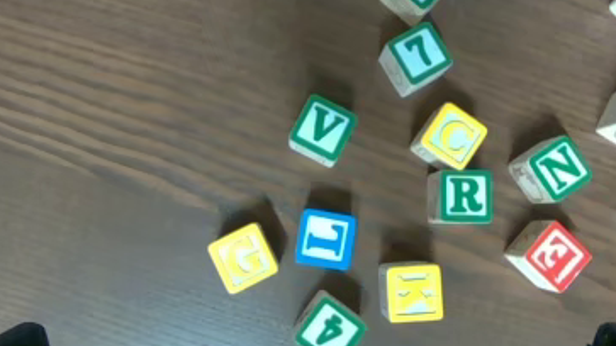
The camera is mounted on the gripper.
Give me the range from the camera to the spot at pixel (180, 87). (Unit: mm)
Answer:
344 millimeters, roughly.
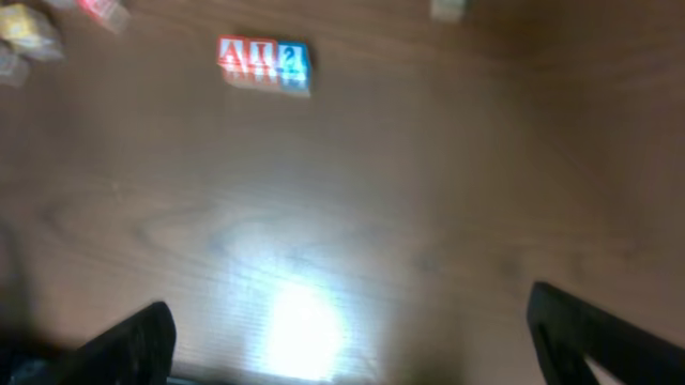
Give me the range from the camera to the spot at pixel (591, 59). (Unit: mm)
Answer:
368 millimeters, roughly.
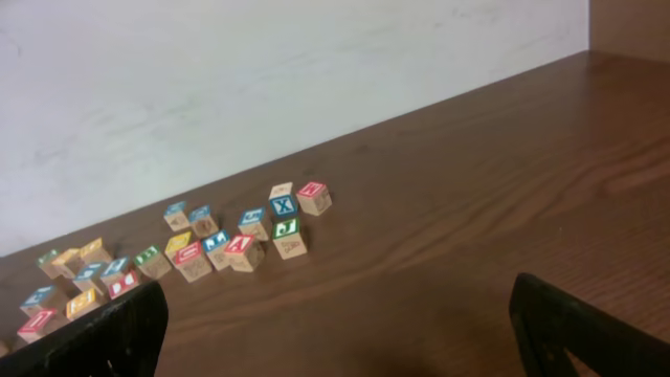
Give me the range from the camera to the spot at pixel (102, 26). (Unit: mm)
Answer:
490 millimeters, roughly.
